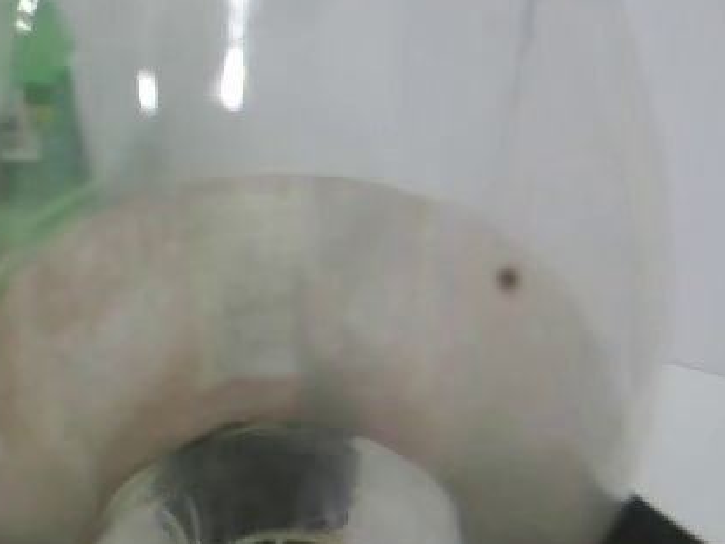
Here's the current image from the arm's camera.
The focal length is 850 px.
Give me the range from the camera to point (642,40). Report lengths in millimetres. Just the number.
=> 371
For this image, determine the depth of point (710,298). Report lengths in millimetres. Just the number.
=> 415
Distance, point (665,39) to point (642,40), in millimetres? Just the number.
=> 9
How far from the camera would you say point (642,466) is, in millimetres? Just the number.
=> 376
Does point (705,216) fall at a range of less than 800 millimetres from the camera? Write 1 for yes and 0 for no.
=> 1
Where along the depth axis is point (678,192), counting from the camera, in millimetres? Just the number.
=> 396
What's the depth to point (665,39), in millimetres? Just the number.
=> 367
